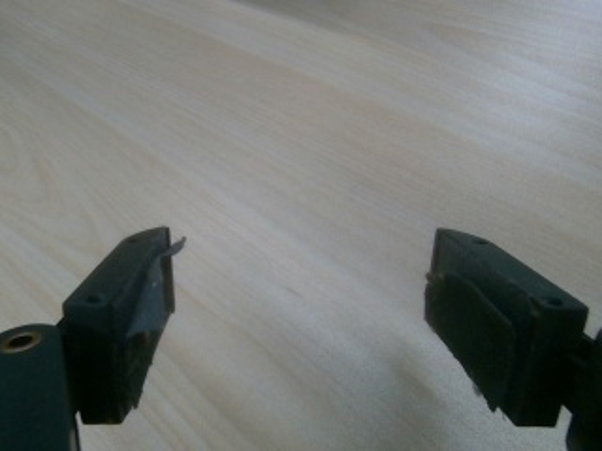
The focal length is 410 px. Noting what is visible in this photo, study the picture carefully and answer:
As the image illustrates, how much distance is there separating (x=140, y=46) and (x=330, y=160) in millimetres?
146

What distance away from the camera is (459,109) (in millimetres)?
186

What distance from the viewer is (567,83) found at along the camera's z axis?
0.621 feet

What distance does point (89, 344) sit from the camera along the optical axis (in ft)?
0.203

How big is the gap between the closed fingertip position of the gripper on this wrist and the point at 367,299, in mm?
41

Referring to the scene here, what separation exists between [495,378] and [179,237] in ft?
0.390

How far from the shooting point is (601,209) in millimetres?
154

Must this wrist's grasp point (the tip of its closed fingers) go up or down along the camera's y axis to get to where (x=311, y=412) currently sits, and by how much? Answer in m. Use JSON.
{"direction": "down", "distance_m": 0.049}

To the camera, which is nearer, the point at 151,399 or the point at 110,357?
the point at 110,357

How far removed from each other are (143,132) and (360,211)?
11.2 centimetres

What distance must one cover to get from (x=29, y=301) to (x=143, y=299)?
0.105m

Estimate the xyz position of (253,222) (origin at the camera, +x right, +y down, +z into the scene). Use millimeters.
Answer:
(-19, -1, 160)

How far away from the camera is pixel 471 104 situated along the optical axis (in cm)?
18.7

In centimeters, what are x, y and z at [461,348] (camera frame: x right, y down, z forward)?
(3.4, 2.6, 8.9)

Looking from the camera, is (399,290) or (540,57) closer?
(399,290)

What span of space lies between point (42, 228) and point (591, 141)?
8.95 inches

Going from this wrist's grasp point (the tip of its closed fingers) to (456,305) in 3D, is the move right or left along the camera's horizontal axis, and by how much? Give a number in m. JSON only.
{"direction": "right", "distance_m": 0.035}

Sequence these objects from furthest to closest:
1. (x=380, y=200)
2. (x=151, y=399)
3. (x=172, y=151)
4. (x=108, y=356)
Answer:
(x=172, y=151) → (x=380, y=200) → (x=151, y=399) → (x=108, y=356)

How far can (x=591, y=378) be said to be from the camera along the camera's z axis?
2.60 inches

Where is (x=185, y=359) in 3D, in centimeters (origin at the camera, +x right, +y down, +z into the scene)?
(-3.8, 4.5, 13.3)

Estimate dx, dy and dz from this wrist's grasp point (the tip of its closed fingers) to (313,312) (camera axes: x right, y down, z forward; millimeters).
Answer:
(6, 23, 27)

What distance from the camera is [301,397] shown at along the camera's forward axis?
12.5cm

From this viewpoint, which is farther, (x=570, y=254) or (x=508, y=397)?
(x=570, y=254)

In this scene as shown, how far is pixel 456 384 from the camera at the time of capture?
0.410 ft

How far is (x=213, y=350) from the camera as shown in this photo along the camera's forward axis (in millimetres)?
134

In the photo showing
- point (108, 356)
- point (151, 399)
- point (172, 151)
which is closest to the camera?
point (108, 356)

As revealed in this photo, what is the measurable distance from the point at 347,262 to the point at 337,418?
5.2 cm
